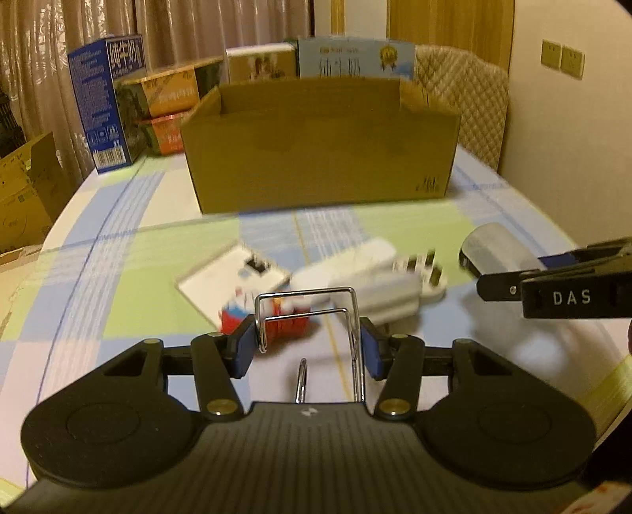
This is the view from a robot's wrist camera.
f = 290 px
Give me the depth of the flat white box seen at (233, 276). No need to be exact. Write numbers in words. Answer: Twenty-nine centimetres.
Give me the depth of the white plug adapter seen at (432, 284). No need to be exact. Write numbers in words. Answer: Twenty-four centimetres.
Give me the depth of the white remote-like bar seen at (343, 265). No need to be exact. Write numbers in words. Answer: Twenty-eight centimetres.
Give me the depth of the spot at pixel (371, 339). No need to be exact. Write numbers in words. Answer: Twelve centimetres.
